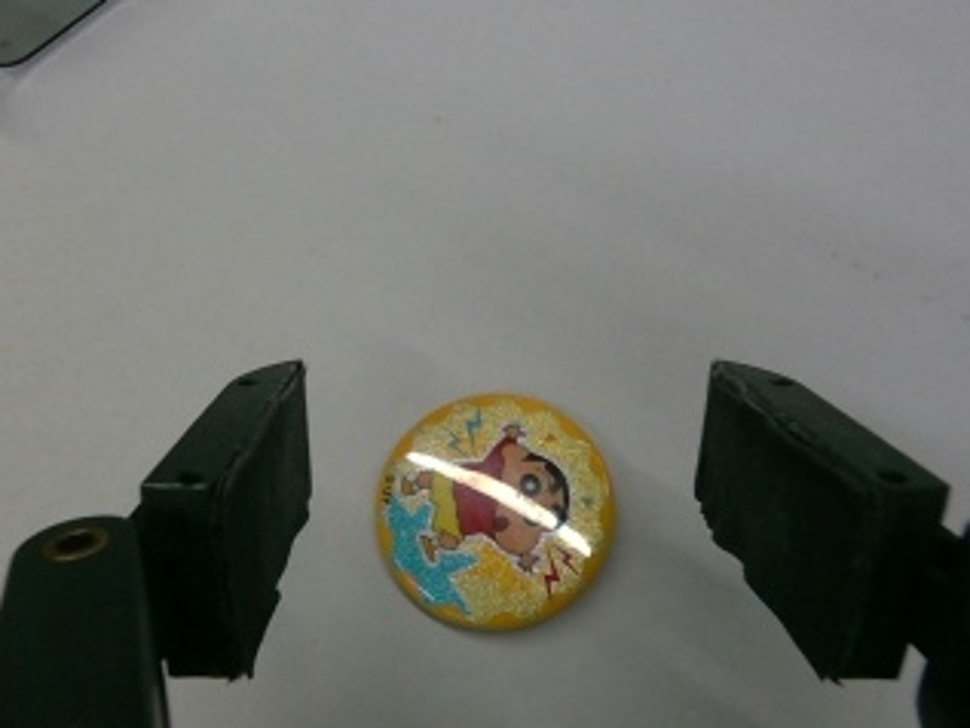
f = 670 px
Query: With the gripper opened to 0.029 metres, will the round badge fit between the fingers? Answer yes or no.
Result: No.
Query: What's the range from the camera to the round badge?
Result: That's 0.125 metres.
